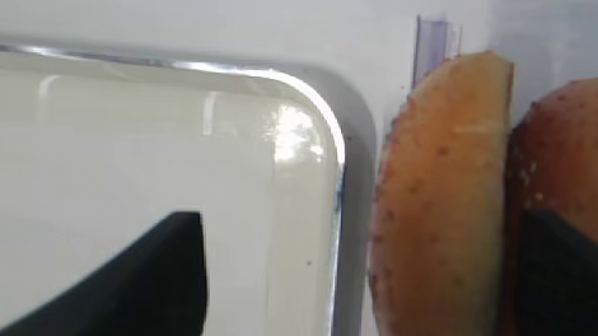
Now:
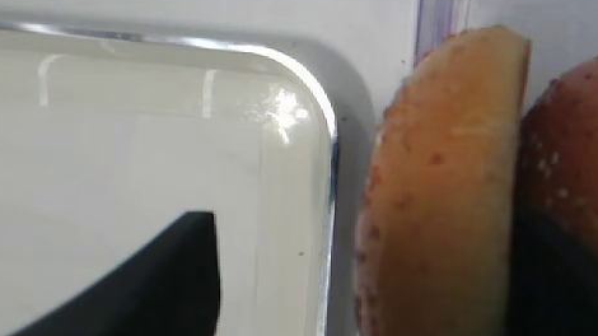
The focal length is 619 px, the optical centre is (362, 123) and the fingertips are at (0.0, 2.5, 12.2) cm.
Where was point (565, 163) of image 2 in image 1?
[541, 171]
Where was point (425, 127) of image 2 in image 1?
[432, 127]
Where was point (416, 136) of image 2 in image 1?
[424, 134]
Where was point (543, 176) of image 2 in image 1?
[524, 182]
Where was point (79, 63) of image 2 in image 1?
[81, 82]
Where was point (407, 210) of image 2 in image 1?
[419, 193]
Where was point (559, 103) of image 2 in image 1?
[537, 121]
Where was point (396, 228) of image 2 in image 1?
[409, 209]
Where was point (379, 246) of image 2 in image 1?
[393, 227]
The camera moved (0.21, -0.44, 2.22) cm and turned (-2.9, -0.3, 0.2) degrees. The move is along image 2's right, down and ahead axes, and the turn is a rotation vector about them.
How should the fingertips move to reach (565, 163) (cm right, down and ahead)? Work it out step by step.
In image 1: (541, 171)
Lens distortion: small
With the camera's turn undone = (541, 171) rotated by (2.9, 0.3, -0.2) degrees = (544, 139)
Shift in y = 139 − 163 = -24 px
Pixels from centre = 139 − 123 = 16 px
Depth = (focal length × move down − pixels from centre × move ahead) / shift = (619 × (-0.44) − 16 × 2.22) / (-24) = (-272.36 − 35.52) / (-24) = -307.88 / (-24) = 12.8 cm
Right of the camera = (x − centre x) × depth / focal length = (565 − 362) × 12.8 / 619 = 4.2 cm
Down from the camera = (y − centre y) × depth / focal length = (163 − 123) × 12.8 / 619 = 0.8 cm
From the fingertips = (right, down, depth) − fingertips = (4.2, 0.8, 12.8) − (0.0, 2.5, 12.2) = (4.2, -1.7, 0.6) cm
Between the fingers? maybe
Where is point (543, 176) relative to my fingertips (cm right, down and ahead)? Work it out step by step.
In image 1: (524, 182)
Lens distortion: small
With the camera's turn undone = (524, 182) rotated by (2.9, 0.3, -0.2) degrees = (527, 150)
Shift in y = 150 − 176 = -26 px
Pixels from centre = 150 − 123 = 27 px
Depth = (focal length × move down − pixels from centre × move ahead) / shift = (619 × (-0.44) − 27 × 2.22) / (-26) = (-272.36 − 59.94) / (-26) = -332.3 / (-26) = 12.8 cm
Right of the camera = (x − centre x) × depth / focal length = (543 − 362) × 12.8 / 619 = 3.7 cm
Down from the camera = (y − centre y) × depth / focal length = (176 − 123) × 12.8 / 619 = 1.1 cm
From the fingertips = (right, down, depth) − fingertips = (3.7, 1.1, 12.8) − (0.0, 2.5, 12.2) = (3.7, -1.4, 0.6) cm
Between the fingers? maybe
